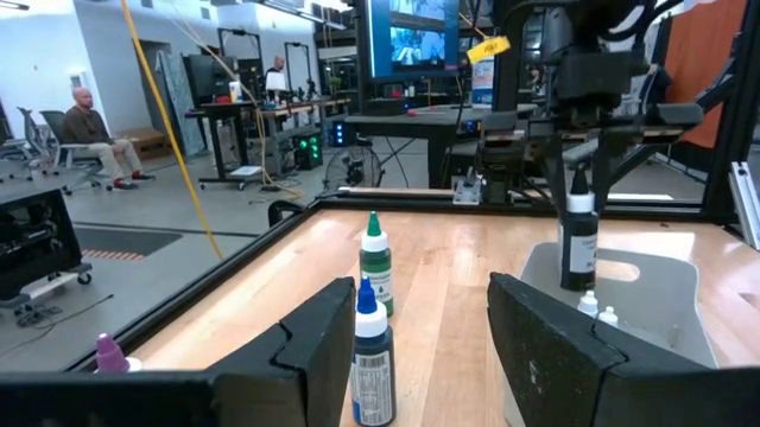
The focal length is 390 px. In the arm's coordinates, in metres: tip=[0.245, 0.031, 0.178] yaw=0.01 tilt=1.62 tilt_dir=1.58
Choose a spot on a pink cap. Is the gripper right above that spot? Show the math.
Pink cap: pixel (112, 361)
Going straight down, the gripper lands: below the picture
Gap right in the picture ≈ -0.174 m
Gap up in the picture ≈ 0.090 m
Picture right, in the arm's axes = (cos(yaw), sin(yaw)) = (cos(0.01), sin(0.01)) = (1.000, 0.010)
Picture up, in the arm's axes = (-sin(yaw), cos(yaw)) = (-0.010, 1.000)
Move = gap right · picture right + gap up · picture up = -0.174 · (1.000, 0.010) + 0.090 · (-0.010, 1.000) = (-0.175, 0.088) m
Target = tip + move = (0.245, 0.031) + (-0.175, 0.088) = (0.070, 0.119) m
Length of the move = √((-0.175)² + 0.088²) = 0.196 m
Lined up (within 0.02 m)? 0.196 ≥ 0.02, so no
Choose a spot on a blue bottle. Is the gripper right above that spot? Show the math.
Blue bottle: pixel (373, 367)
Going straight down, the gripper lands: below the picture
Gap right in the picture ≈ -0.023 m
Gap up in the picture ≈ 0.134 m
Picture right, in the arm's axes = (cos(yaw), sin(yaw)) = (cos(0.01), sin(0.01)) = (1.000, 0.010)
Picture up, in the arm's axes = (-sin(yaw), cos(yaw)) = (-0.010, 1.000)
Move = gap right · picture right + gap up · picture up = -0.023 · (1.000, 0.010) + 0.134 · (-0.010, 1.000) = (-0.024, 0.134) m
Target = tip + move = (0.245, 0.031) + (-0.024, 0.134) = (0.221, 0.165) m
Length of the move = √((-0.024)² + 0.134²) = 0.136 m
Lined up (within 0.02 m)? 0.136 ≥ 0.02, so no
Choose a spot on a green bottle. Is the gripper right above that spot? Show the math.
Green bottle: pixel (375, 249)
Going straight down, the gripper lands: below the picture
Gap right in the picture ≈ -0.023 m
Gap up in the picture ≈ 0.280 m
Picture right, in the arm's axes = (cos(yaw), sin(yaw)) = (cos(0.01), sin(0.01)) = (1.000, 0.010)
Picture up, in the arm's axes = (-sin(yaw), cos(yaw)) = (-0.010, 1.000)
Move = gap right · picture right + gap up · picture up = -0.023 · (1.000, 0.010) + 0.280 · (-0.010, 1.000) = (-0.026, 0.280) m
Target = tip + move = (0.245, 0.031) + (-0.026, 0.280) = (0.219, 0.311) m
Length of the move = √((-0.026)² + 0.280²) = 0.281 m
Lined up (within 0.02 m)? 0.281 ≥ 0.02, so no
